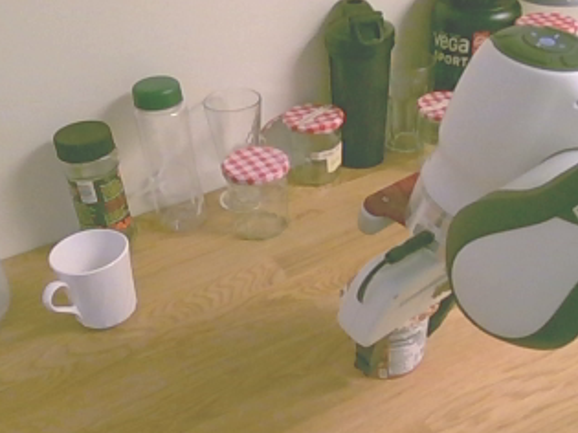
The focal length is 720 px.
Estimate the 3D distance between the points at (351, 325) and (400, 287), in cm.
5.9
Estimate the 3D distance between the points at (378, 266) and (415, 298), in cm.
7.0
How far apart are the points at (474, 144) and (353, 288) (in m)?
0.15
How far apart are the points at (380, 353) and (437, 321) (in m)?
0.09
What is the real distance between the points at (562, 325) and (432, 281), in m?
0.20
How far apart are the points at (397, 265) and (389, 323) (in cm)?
6.2
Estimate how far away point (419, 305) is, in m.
0.61
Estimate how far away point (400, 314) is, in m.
0.59
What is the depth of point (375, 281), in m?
0.54
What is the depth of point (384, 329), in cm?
58.7
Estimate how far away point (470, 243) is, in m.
0.42
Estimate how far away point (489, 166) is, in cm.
48.8
